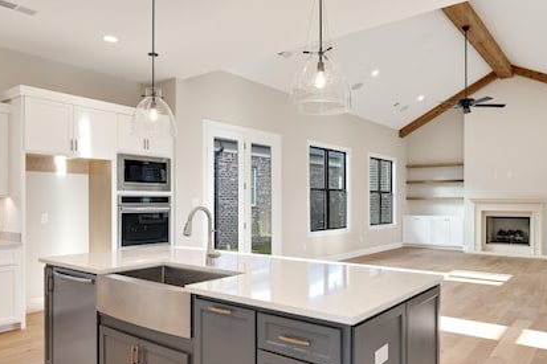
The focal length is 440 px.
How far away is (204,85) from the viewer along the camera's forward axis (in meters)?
6.13

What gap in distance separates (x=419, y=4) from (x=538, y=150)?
6972 mm

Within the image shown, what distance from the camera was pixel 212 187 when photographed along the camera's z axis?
6.19 m

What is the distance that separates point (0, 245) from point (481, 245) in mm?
8958

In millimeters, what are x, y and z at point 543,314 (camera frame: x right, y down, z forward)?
(2927, 1434, 4507)

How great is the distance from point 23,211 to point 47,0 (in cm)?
200

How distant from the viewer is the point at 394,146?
1075 centimetres

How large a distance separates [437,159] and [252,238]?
621cm

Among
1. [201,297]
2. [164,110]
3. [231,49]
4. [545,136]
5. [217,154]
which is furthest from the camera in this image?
[545,136]

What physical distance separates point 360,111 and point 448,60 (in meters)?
1.97

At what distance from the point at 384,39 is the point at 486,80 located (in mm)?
4367

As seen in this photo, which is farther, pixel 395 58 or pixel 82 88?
pixel 395 58

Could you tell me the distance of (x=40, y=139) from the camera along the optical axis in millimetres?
4542

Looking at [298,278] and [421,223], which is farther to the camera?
[421,223]

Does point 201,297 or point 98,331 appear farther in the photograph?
point 98,331

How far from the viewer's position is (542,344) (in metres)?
3.57

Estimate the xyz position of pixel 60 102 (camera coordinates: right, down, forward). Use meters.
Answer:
(-2.17, -0.81, 4.70)

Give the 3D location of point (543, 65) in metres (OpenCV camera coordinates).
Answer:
(5.21, -2.25, 8.18)

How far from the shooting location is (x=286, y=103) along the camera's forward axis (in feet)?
25.0

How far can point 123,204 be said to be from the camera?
16.9ft

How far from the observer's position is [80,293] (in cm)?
283

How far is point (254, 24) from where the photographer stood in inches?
166

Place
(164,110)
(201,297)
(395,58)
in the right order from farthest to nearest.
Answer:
(395,58) > (164,110) > (201,297)
